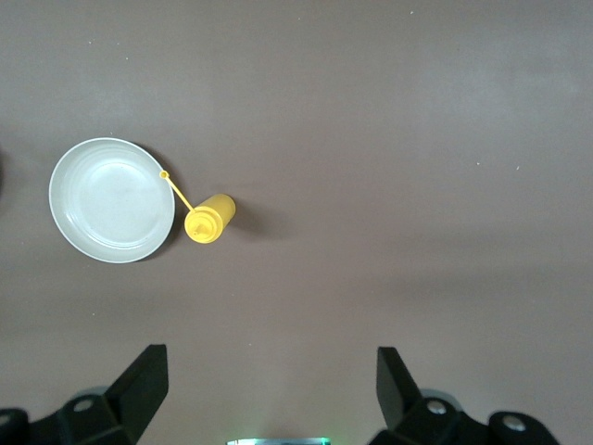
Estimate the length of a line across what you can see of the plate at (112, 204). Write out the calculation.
True span ≈ 19.9 cm
Edge pixels: (86, 140), (135, 259)
Span in pixels = √((135 − 86)² + (259 − 140)²) = 129 px
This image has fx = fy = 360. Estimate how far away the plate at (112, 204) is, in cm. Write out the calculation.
Distance = focal length × true span ÷ span in pixels = 360 × 19.9 ÷ 129 = 55.5 cm
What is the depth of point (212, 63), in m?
0.542
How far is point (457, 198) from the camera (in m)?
0.581
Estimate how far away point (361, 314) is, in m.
0.622
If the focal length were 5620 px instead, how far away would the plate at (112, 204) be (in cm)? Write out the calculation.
Distance = focal length × true span ÷ span in pixels = 5620 × 19.9 ÷ 129 = 867.0 cm
